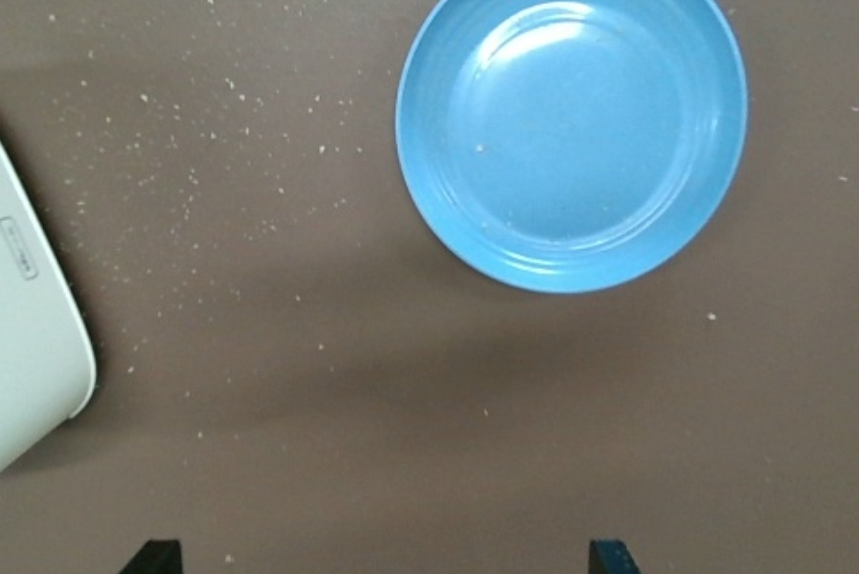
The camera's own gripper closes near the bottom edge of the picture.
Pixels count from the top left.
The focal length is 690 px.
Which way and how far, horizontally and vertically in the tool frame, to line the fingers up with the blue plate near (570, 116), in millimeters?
Right 92 mm, then up 145 mm
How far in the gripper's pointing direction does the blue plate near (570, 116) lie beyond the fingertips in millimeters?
257 mm
